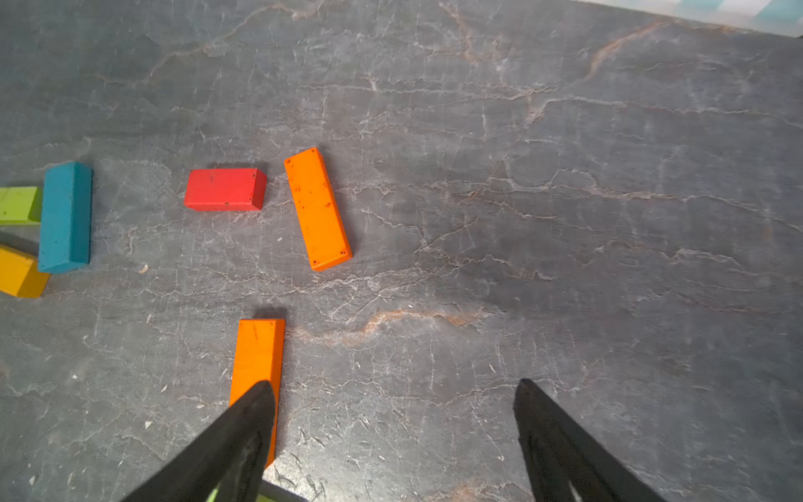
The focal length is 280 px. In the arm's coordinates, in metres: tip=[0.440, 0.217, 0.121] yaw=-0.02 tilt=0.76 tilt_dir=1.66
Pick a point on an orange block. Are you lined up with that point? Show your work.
Orange block: pixel (327, 246)
Going straight down, the gripper lands at: (412, 367)
Error right in the picture ≈ -0.062 m
Error up in the picture ≈ 0.079 m
Picture right, in the arm's axes = (cos(yaw), sin(yaw)) = (cos(-0.02), sin(-0.02)) = (1.000, -0.020)
Picture up, in the arm's axes = (-sin(yaw), cos(yaw)) = (0.020, 1.000)
Move = error right × picture right + error up × picture up = -0.062 × (1.000, -0.020) + 0.079 × (0.020, 1.000) = (-0.060, 0.080) m
Target = tip + move = (0.440, 0.217) + (-0.060, 0.080) = (0.380, 0.297) m
Length of the move = √((-0.060)² + 0.080²) = 0.100 m
Lined up (within 0.02 m)? 0.100 ≥ 0.02, so no
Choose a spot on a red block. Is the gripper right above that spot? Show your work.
Red block: pixel (218, 189)
Going straight down, the gripper lands at: (412, 367)
Error right in the picture ≈ -0.159 m
Error up in the picture ≈ 0.127 m
Picture right, in the arm's axes = (cos(yaw), sin(yaw)) = (cos(-0.02), sin(-0.02)) = (1.000, -0.020)
Picture up, in the arm's axes = (-sin(yaw), cos(yaw)) = (0.020, 1.000)
Move = error right × picture right + error up × picture up = -0.159 × (1.000, -0.020) + 0.127 × (0.020, 1.000) = (-0.156, 0.130) m
Target = tip + move = (0.440, 0.217) + (-0.156, 0.130) = (0.284, 0.347) m
Length of the move = √((-0.156)² + 0.130²) = 0.203 m
Lined up (within 0.02 m)? 0.203 ≥ 0.02, so no
